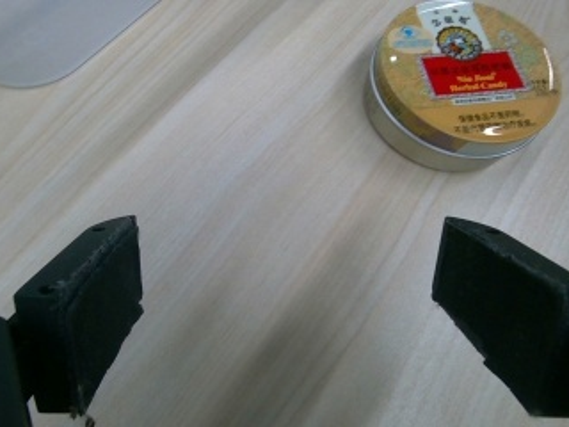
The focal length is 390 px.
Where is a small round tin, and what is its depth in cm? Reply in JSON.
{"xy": [463, 96], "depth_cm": 14.1}
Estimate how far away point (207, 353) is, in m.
0.13
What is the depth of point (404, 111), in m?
0.14
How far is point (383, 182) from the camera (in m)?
0.15
